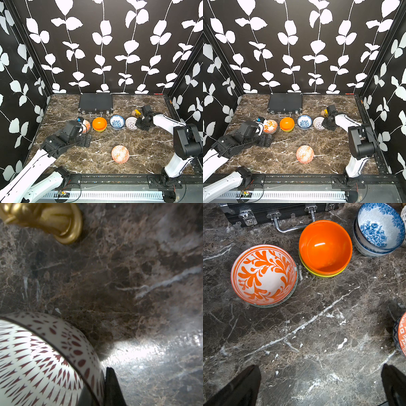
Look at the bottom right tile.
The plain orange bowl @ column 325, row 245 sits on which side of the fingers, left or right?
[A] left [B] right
B
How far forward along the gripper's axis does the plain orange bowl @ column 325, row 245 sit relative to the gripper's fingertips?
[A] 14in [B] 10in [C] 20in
B
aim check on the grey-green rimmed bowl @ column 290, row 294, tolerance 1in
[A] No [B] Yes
A
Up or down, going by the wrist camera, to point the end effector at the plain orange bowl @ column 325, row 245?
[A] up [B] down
A
